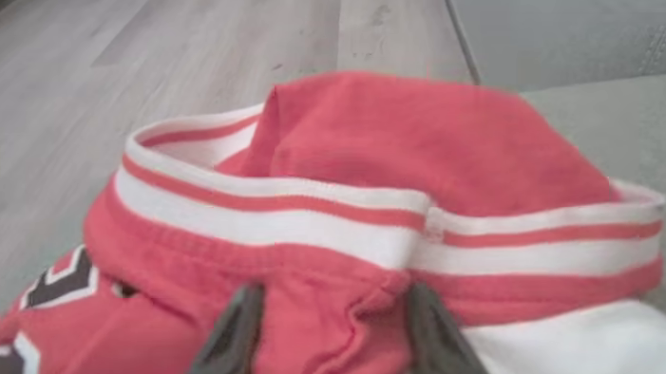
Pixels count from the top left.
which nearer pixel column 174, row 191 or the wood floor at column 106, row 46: pixel column 174, row 191
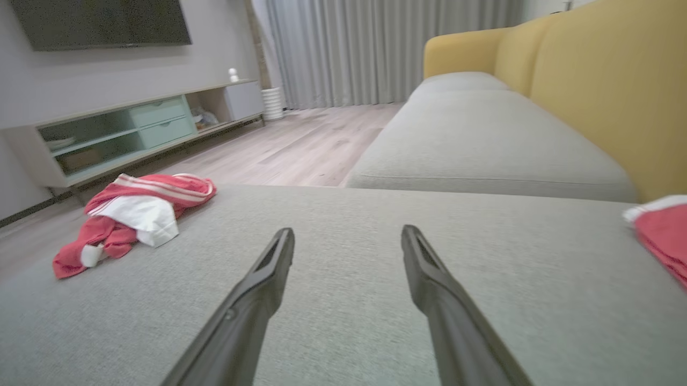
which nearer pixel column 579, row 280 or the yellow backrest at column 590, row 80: pixel column 579, row 280
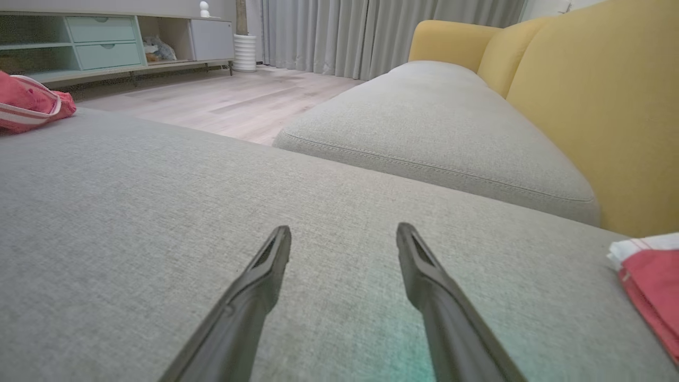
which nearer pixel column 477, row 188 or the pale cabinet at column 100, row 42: pixel column 477, row 188
